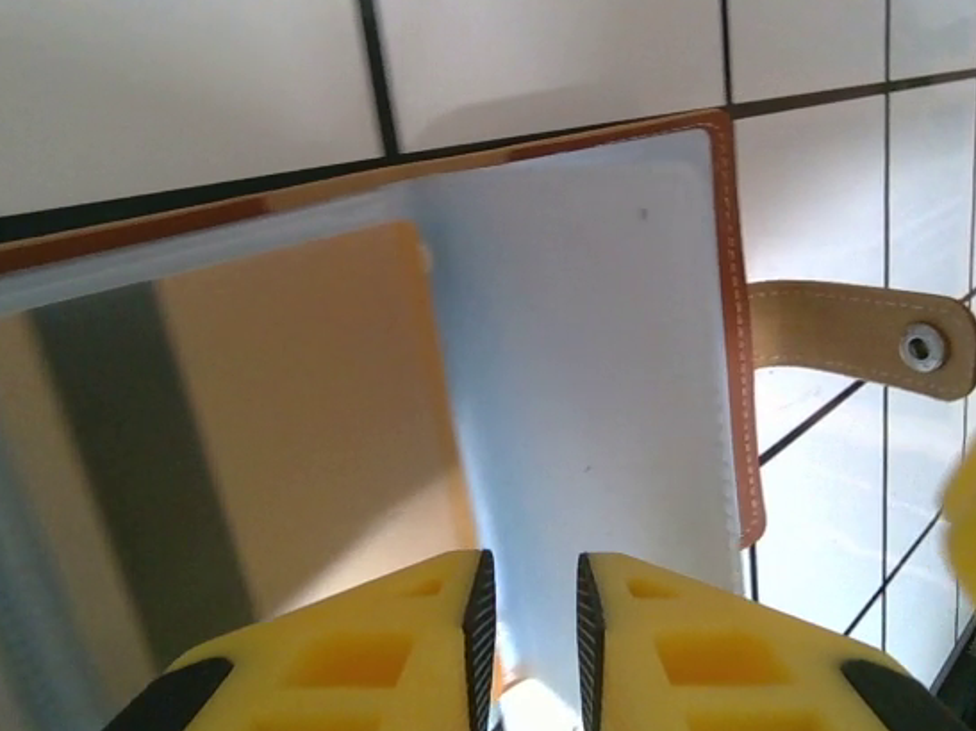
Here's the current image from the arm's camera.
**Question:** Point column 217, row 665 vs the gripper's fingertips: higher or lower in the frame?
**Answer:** lower

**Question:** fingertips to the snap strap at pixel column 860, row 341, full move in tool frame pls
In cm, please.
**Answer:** 6.9 centimetres right / 0.3 centimetres up / 6.4 centimetres forward

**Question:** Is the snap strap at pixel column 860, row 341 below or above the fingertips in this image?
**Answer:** above

